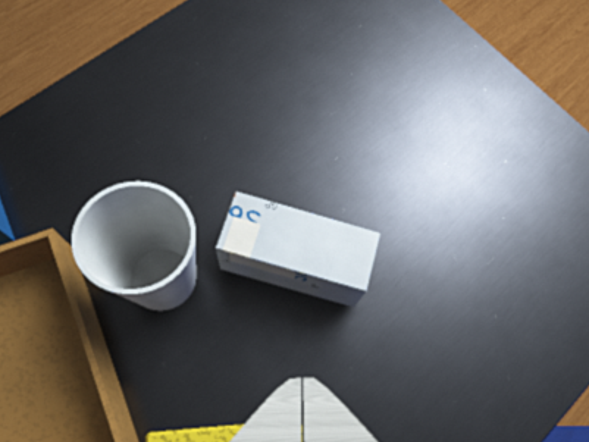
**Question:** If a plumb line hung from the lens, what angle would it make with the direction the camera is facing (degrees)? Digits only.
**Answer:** 23

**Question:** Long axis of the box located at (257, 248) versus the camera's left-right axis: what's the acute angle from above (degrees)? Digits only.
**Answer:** 16

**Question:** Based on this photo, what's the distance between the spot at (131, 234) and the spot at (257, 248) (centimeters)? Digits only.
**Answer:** 10

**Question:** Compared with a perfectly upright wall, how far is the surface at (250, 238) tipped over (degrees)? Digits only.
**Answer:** 90

